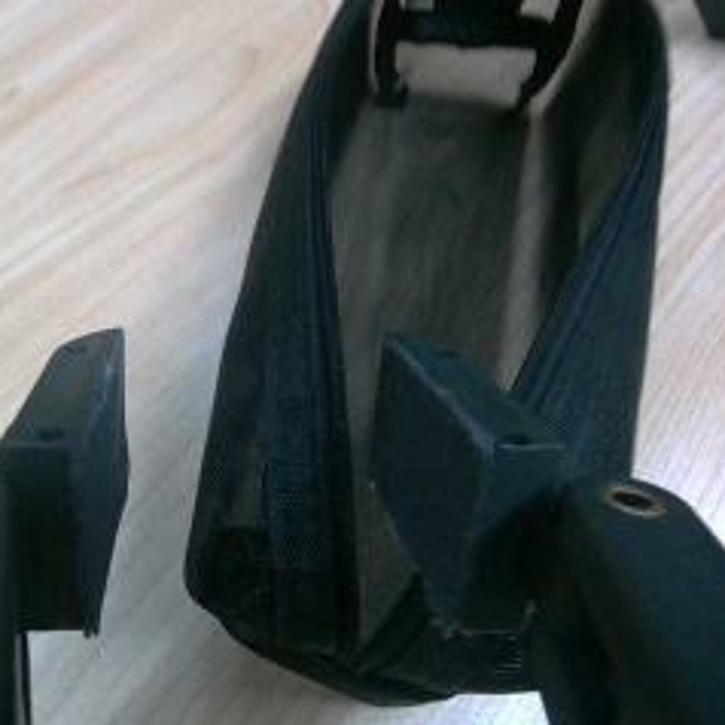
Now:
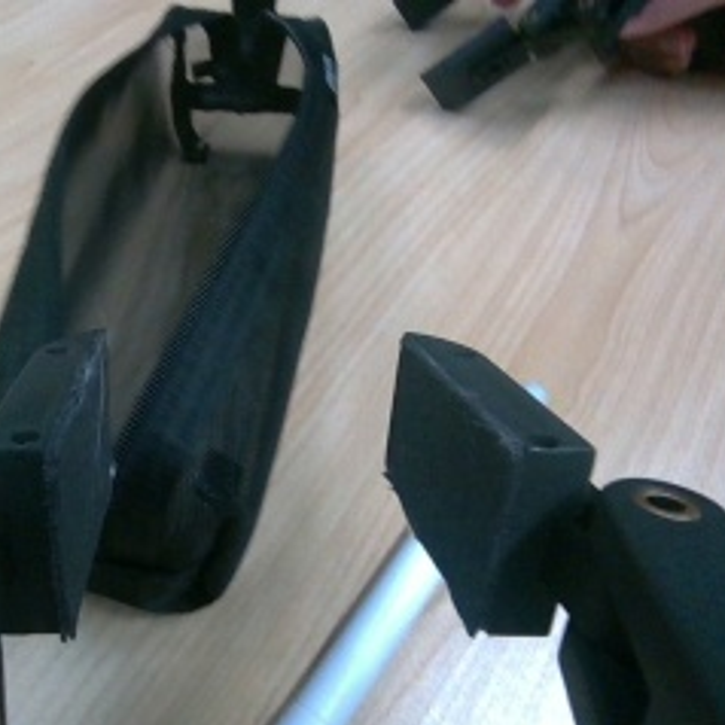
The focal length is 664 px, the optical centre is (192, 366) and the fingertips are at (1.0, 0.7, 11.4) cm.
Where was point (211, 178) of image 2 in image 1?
[414, 129]
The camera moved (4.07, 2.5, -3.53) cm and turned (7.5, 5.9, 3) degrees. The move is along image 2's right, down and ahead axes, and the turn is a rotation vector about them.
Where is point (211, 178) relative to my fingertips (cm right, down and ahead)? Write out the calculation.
In image 1: (414, 129)
Lens distortion: small
Without the rotation = (414, 129) rotated by (-7.5, -5.9, -3) degrees = (324, 219)
Parallax in x = 324 - 211 = 113 px
Pixels from centre = 324 - 192 = 132 px
Depth = (focal length * move right - pixels from centre * move ahead) / parallax = (664 * 4.07 - 132 * (-3.53)) / 113 = (2702.48 - (-465.96)) / 113 = 3168.44 / 113 = 28.0 cm
Right of the camera = (x - centre x) * depth / focal length = (211 - 192) * 28.0 / 664 = 0.8 cm
Down from the camera = (y - centre y) * depth / focal length = (178 - 366) * 28.0 / 664 = -7.9 cm
Offset = (right, down, depth) - fingertips = (0.8, -7.9, 28.0) - (1.0, 0.7, 11.4) = (-0.2, -8.6, 16.6) cm
Is that point where the fingertips would close? no
